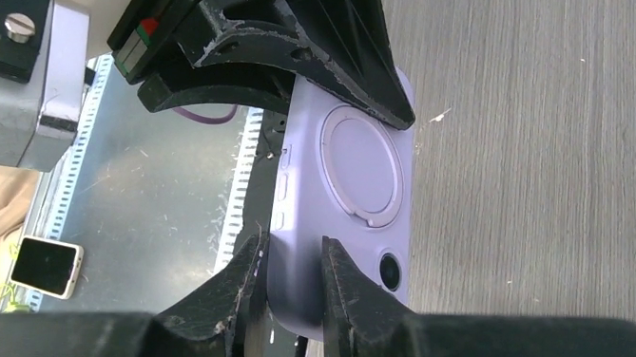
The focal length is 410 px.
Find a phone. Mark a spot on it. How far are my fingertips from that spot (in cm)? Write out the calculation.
Where the fingertips would meet: at (295, 245), depth ≈ 14.9 cm
Phone: at (45, 272), depth ≈ 63.0 cm
Forward = object depth - fingertip depth = 63.0 - 14.9 = 48.1 cm
Right of the fingertips ≈ -39.6 cm
Down from the fingertips ≈ 9.8 cm
Straight-line distance = √(forward² + right² + down²) = √(48.1² + (-39.6)² + 9.8²) = 63.1 cm
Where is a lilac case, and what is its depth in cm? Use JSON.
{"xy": [341, 197], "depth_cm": 16.3}
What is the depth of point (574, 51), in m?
0.358
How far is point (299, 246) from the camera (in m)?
0.145
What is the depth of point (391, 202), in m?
0.186
